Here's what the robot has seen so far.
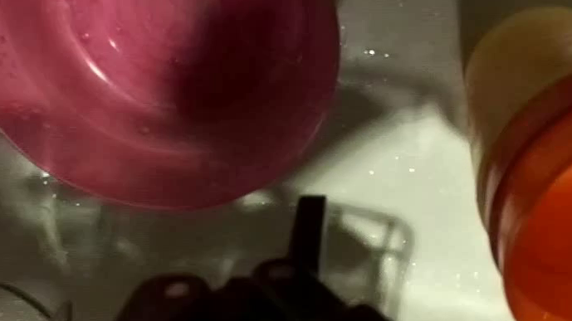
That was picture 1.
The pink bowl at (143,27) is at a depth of 23.6 centimetres.
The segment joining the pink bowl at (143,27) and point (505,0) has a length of 13.7 centimetres.
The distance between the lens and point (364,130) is 25.2 centimetres.
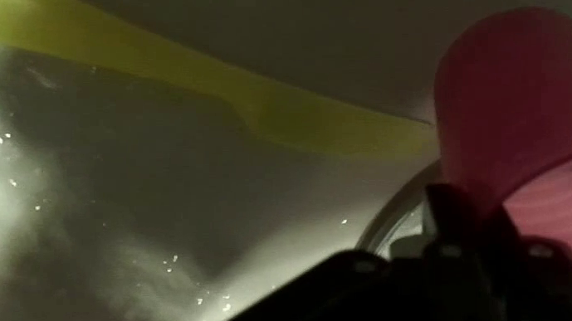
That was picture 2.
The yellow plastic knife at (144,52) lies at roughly 21.0 centimetres from the camera.
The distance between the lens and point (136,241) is 23.2 centimetres.
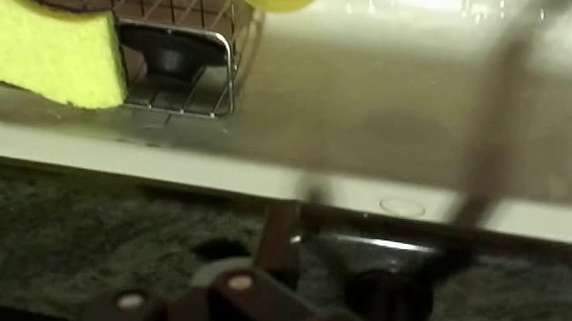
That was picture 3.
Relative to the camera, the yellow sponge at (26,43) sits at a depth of 40.5 centimetres.
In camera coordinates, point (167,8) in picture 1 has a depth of 23.2 centimetres.
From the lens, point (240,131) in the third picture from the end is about 24.4 centimetres away.
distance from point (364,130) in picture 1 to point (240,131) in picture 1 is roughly 5.1 centimetres
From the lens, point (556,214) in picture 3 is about 38.3 centimetres away.
